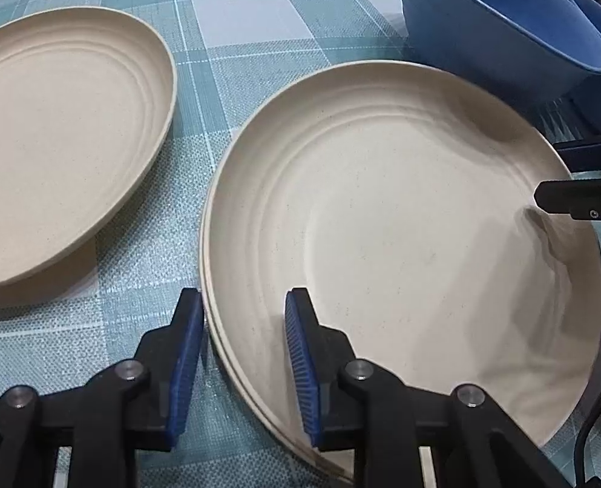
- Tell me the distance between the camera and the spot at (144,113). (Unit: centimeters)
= 17.2
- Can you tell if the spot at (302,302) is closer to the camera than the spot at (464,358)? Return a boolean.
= true
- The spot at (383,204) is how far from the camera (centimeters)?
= 16.9
